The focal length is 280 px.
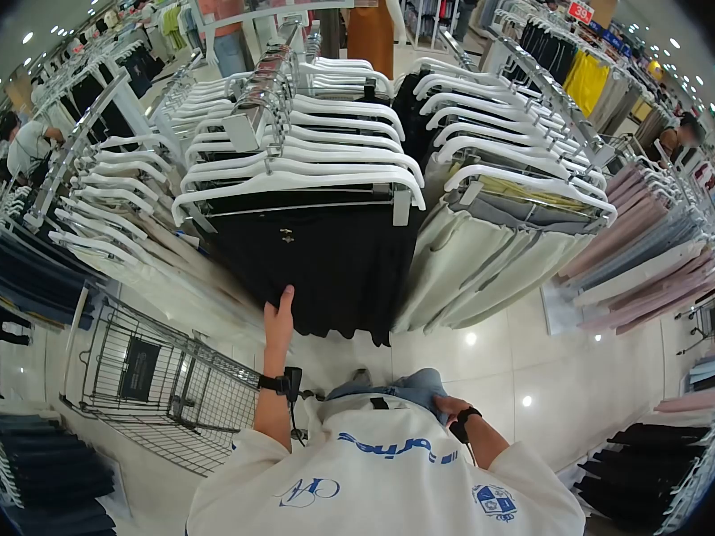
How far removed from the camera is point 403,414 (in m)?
0.43

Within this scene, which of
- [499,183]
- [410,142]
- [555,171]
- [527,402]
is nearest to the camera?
[555,171]

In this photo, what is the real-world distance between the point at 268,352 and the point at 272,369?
35 millimetres

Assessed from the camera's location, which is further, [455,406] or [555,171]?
[455,406]

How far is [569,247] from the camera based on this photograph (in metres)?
0.45

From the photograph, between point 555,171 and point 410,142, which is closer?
point 555,171

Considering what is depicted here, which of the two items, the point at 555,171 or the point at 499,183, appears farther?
the point at 499,183

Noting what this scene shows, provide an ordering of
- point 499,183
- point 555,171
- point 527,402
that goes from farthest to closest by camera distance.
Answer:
point 527,402, point 499,183, point 555,171

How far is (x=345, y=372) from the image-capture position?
54.93 inches

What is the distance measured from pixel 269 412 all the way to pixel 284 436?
0.163ft

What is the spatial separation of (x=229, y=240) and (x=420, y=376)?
0.71 m

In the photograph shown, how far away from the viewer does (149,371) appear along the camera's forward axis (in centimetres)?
79.6

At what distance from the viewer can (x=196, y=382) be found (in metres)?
0.95

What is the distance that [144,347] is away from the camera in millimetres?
781

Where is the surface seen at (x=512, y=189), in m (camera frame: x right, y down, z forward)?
(0.259, -0.130, 0.394)

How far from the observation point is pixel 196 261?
499mm

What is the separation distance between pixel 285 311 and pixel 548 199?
0.51 m

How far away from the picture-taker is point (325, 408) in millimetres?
578

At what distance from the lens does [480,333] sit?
4.754 ft

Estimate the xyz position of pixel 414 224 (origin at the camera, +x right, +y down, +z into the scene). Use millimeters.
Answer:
(77, -58, 362)

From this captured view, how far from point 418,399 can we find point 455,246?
0.43 metres

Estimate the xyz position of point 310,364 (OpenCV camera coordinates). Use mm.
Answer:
(-253, 521, 1414)

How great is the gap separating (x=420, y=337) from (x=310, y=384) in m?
0.63
